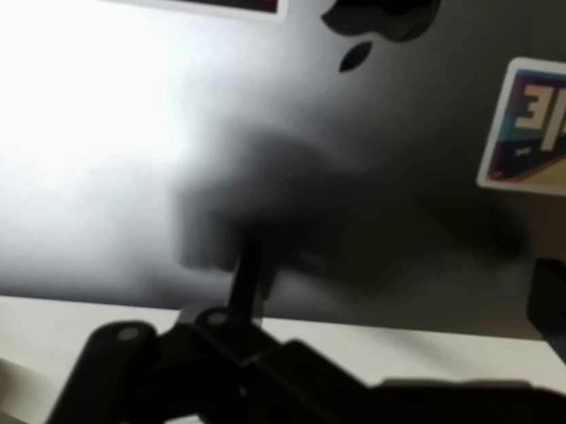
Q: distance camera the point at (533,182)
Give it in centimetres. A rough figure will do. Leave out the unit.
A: 16
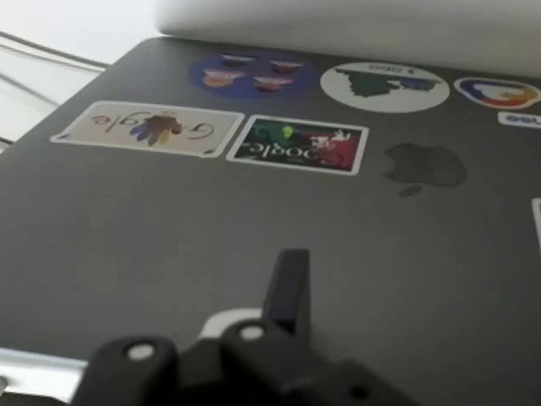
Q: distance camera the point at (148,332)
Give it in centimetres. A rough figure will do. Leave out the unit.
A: 17
